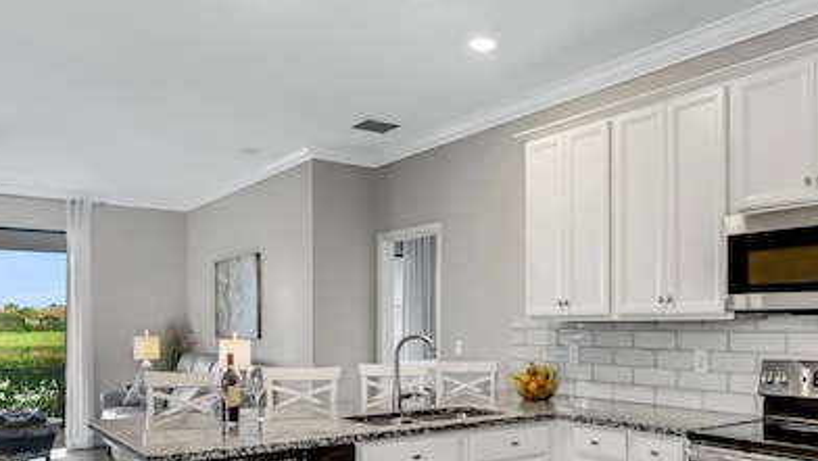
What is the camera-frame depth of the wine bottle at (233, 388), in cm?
306.4
